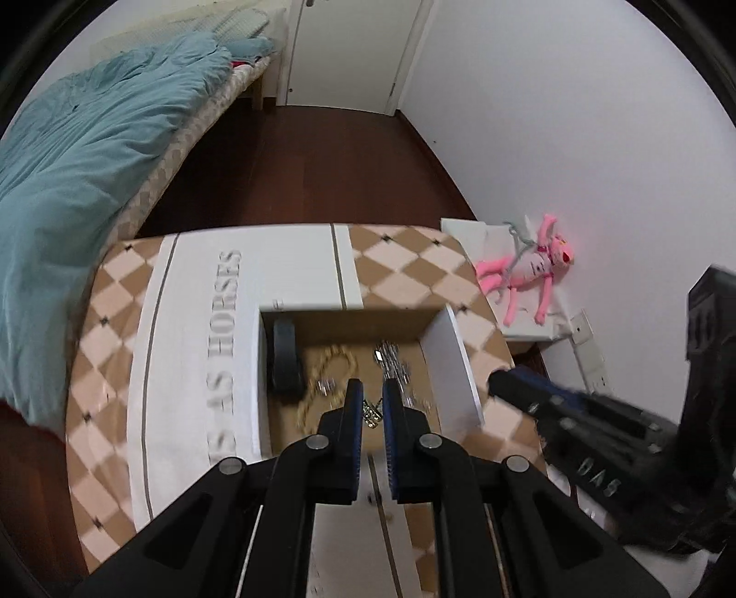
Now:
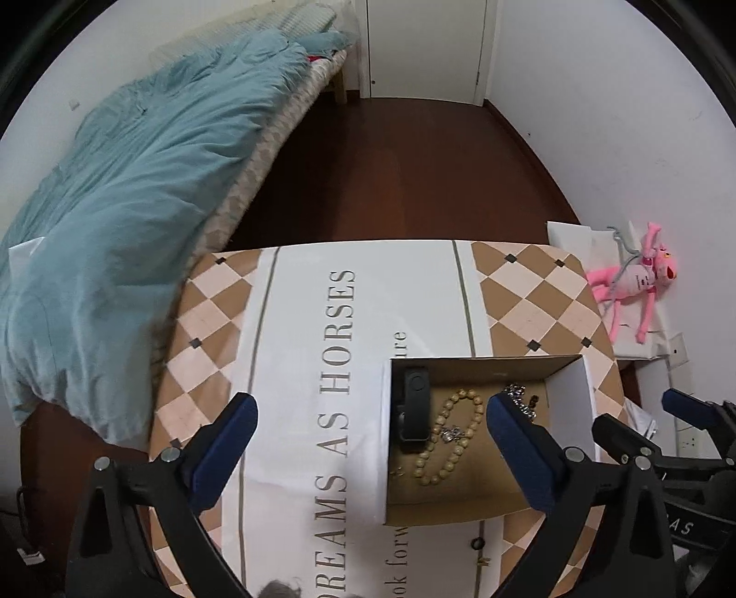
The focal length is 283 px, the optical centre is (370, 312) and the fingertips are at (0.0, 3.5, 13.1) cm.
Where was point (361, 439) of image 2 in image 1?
[244, 395]
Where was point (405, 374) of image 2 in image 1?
[274, 325]
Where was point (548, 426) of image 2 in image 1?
[428, 383]
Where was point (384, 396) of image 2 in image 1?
[257, 348]
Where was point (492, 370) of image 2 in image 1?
[358, 324]
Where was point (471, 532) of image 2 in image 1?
[363, 484]
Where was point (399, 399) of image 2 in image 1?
[271, 352]
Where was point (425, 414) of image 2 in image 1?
[293, 359]
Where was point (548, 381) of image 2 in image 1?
[421, 340]
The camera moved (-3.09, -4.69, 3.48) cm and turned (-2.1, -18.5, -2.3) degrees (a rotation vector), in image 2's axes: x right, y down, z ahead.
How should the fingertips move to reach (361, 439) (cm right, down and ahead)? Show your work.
Match in image 1: (244, 395)
Lens distortion: large, but it has little effect on this depth
With the camera's turn undone = (244, 395) rotated by (2.1, 18.5, 2.3) degrees = (341, 374)
Shift in y = 374 - 439 = -65 px
Pixels from centre = 374 - 312 = 62 px
Depth = (focal length * move down - pixels from centre * move ahead) / shift = (283 * (-4.69) - 62 * 3.48) / (-65) = (-1327.27 - 215.76) / (-65) = -1543.03 / (-65) = 23.7 cm
Right of the camera ~ -0.8 cm
Down from the camera ~ 11.4 cm
From the fingertips = (right, down, depth) - fingertips = (-0.8, 11.4, 23.7) - (0.0, 3.5, 13.1) = (-0.8, 7.9, 10.6) cm
Would the fingertips close on that exact spot? no
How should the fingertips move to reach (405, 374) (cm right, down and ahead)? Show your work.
Match in image 1: (274, 325)
Lens distortion: small
With the camera's turn undone = (274, 325) rotated by (2.1, 18.5, 2.3) degrees = (369, 312)
Shift in y = 312 - 374 = -62 px
Pixels from centre = 312 - 312 = 0 px
Depth = (focal length * move down - pixels from centre * move ahead) / shift = (283 * (-4.69) - 0 * 3.48) / (-62) = (-1327.27 - 0) / (-62) = -1327.27 / (-62) = 21.4 cm
Right of the camera = (x - centre x) * depth / focal length = (405 - 370) * 21.4 / 283 = 2.6 cm
Down from the camera = (y - centre y) * depth / focal length = (374 - 312) * 21.4 / 283 = 4.7 cm
From the fingertips = (right, down, depth) - fingertips = (2.6, 4.7, 21.4) - (0.0, 3.5, 13.1) = (2.6, 1.2, 8.3) cm
Would the fingertips close on that exact spot? no
